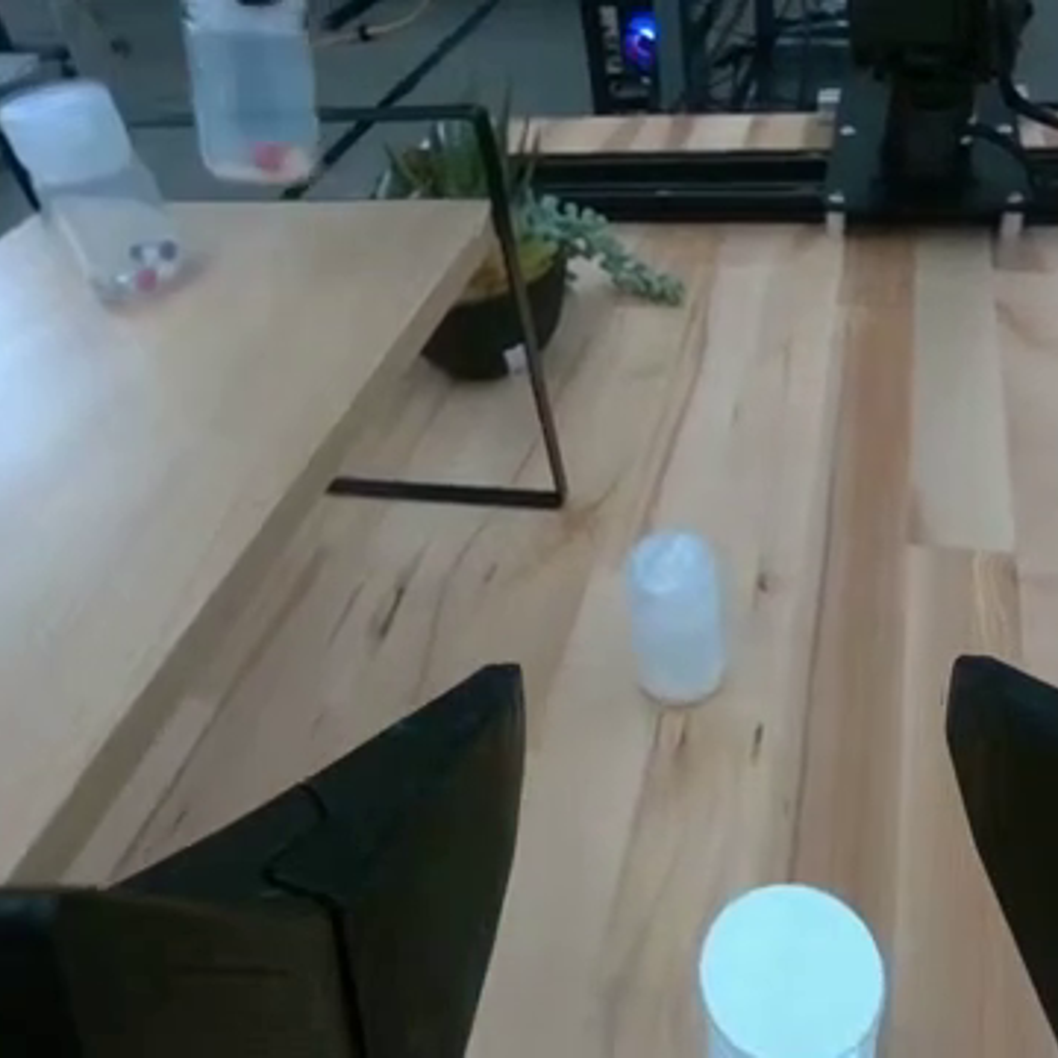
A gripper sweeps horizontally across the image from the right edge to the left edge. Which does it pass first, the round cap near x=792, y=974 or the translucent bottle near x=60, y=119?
The round cap.

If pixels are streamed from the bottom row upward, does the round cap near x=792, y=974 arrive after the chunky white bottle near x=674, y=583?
No.

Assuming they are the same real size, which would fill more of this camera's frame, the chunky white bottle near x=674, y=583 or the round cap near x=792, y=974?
The round cap.

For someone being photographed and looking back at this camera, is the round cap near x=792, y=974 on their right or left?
Left.

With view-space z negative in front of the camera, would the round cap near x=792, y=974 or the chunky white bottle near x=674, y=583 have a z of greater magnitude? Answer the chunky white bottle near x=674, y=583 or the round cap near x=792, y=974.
The chunky white bottle.

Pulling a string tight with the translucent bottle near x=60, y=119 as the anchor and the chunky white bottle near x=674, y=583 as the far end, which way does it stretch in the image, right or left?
Right.

